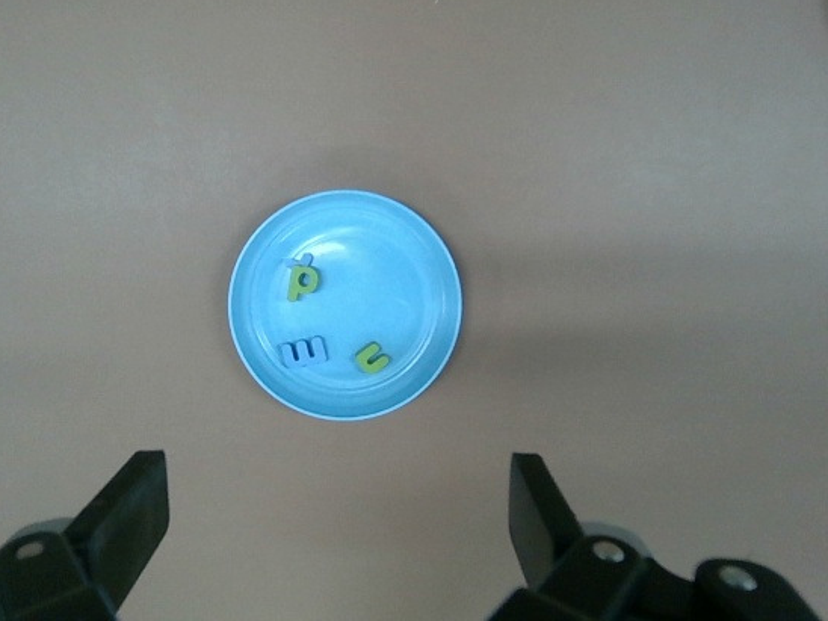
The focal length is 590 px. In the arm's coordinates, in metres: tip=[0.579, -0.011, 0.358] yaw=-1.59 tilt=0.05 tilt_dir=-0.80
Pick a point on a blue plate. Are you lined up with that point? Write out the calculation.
Blue plate: pixel (345, 289)
Where the gripper would land: (349, 314)
Offset right in the image ≈ -0.003 m
Offset up in the image ≈ 0.023 m
Image right, in the arm's axes = (cos(yaw), sin(yaw)) = (cos(-1.59), sin(-1.59)) = (-0.019, -1.000)
Image up, in the arm's axes = (-sin(yaw), cos(yaw)) = (1.000, -0.019)
Move = offset right × image right + offset up × image up = -0.003 × (-0.019, -1.000) + 0.023 × (1.000, -0.019) = (0.023, 0.003) m
New position = tip + move = (0.579, -0.011) + (0.023, 0.003) = (0.602, -0.008) m
Length of the move = √(0.023² + 0.003²) = 0.023 m
Lined up (within 0.02 m)? 0.023 ≥ 0.02, so no
